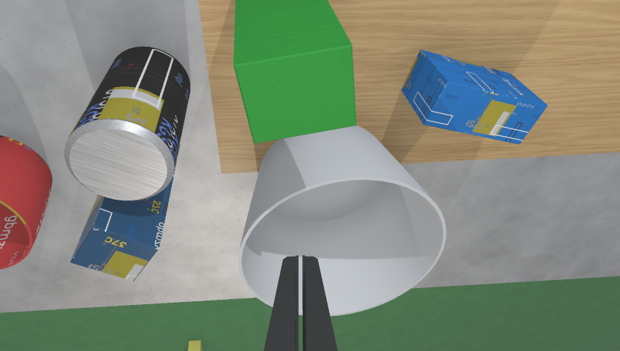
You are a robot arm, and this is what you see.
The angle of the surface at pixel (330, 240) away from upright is 11 deg.
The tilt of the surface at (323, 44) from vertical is 0 deg.
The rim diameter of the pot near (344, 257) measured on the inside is 179 millimeters.
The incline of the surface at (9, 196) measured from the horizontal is 88 deg.
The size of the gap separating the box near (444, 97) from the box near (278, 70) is 96 millimeters.
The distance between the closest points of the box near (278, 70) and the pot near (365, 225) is 68 millimeters.
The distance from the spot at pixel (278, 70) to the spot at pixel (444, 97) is 177 millimeters.
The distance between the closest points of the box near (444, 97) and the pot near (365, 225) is 40 millimeters.
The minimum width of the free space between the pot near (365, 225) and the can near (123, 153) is 72 millimeters.
